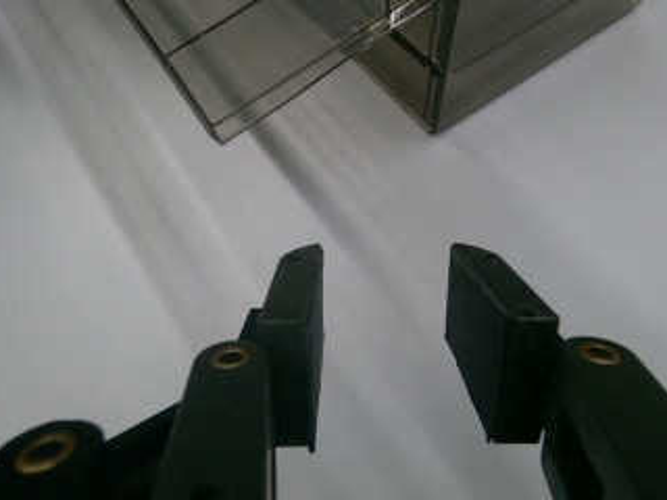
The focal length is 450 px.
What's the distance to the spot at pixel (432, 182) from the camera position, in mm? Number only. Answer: 193
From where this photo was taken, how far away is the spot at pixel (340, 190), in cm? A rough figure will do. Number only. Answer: 19
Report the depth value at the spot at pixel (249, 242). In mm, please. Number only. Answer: 188
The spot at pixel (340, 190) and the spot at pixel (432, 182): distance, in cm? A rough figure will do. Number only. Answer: 4
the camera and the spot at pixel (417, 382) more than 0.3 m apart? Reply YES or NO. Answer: NO
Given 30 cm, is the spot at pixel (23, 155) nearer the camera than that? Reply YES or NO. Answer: YES
